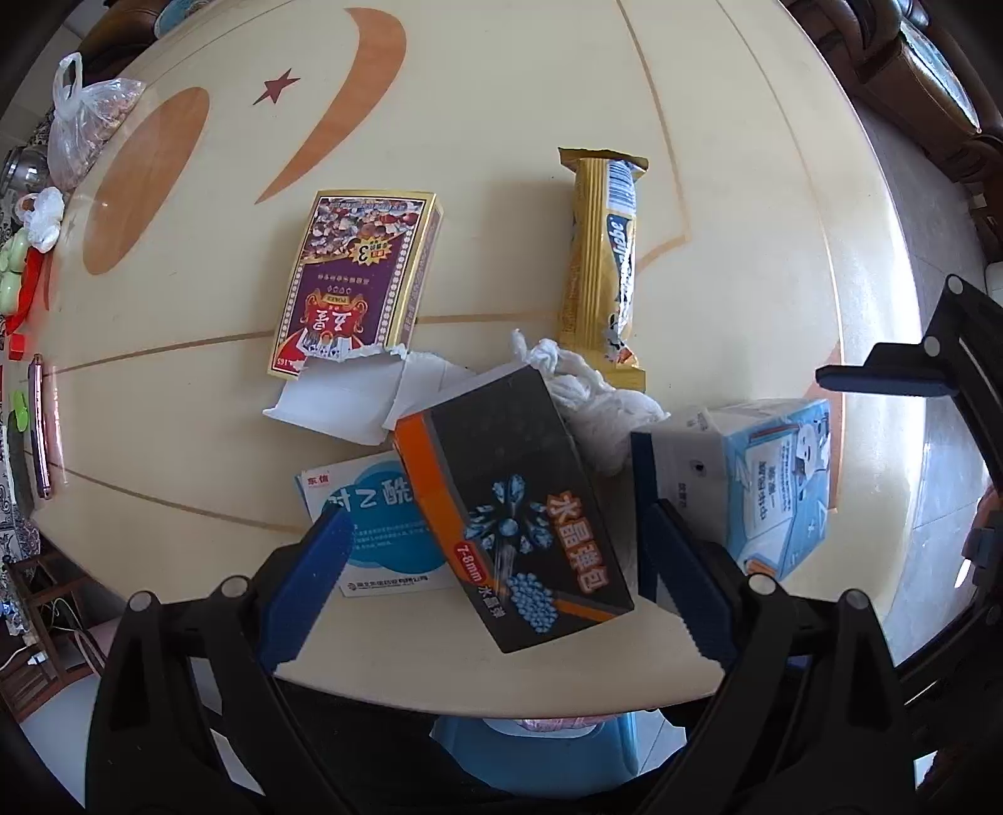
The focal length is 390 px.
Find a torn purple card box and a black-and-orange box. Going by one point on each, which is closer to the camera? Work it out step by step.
Torn purple card box: pixel (358, 283), depth ≈ 14.4 cm
Black-and-orange box: pixel (521, 502), depth ≈ 11.4 cm
Compare the depths: 11.4 < 14.4
Answer: black-and-orange box
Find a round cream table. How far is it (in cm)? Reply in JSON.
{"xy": [189, 439], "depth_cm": 17.5}
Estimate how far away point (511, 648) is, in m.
0.122
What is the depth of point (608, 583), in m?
0.117
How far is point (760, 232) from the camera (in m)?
0.155
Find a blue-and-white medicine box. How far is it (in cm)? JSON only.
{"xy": [370, 527], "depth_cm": 14.3}
